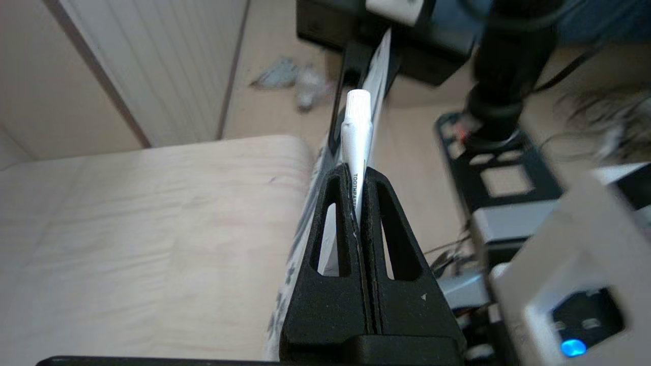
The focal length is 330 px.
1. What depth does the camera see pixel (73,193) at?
345 mm
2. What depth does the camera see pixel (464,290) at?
750 mm
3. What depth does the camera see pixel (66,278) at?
282 mm
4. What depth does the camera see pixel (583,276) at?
291 mm
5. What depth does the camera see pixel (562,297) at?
333 mm
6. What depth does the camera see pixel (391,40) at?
213 mm
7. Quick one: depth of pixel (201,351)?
238 mm
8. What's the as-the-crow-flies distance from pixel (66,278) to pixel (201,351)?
146 mm
